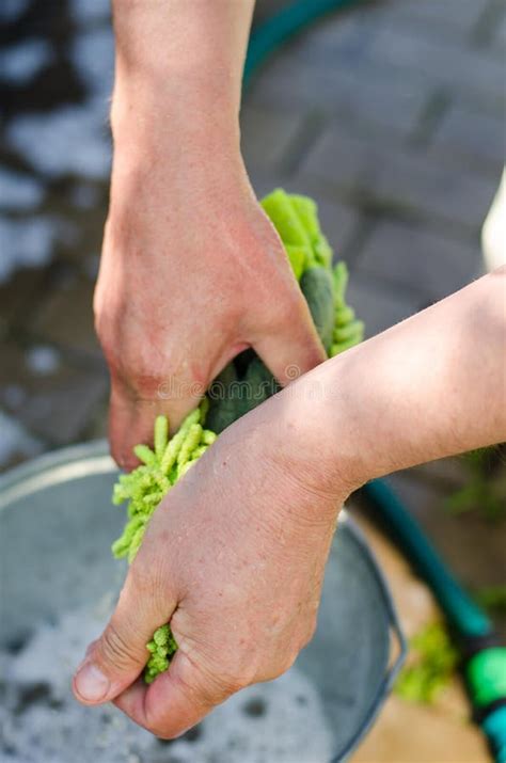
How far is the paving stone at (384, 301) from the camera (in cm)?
195.6
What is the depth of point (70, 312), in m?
1.931
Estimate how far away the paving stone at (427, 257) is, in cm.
204.5
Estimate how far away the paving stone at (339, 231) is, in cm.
210.0
